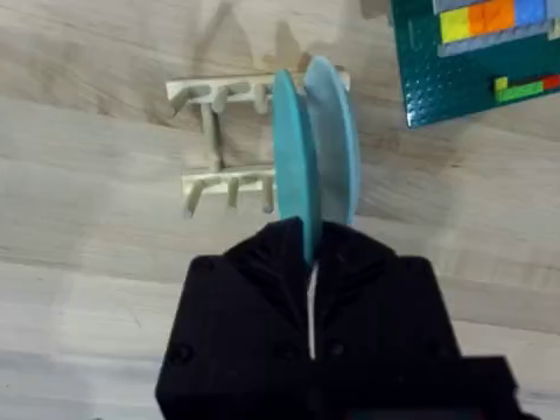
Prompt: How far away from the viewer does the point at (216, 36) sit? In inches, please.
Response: 11.6 inches.

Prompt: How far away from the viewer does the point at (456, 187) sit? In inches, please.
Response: 13.5 inches.

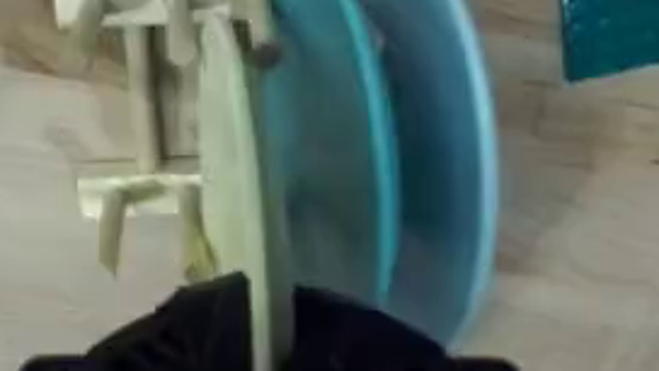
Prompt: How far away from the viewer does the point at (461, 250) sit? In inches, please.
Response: 8.8 inches.

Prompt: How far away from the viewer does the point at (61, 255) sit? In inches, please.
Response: 12.8 inches.

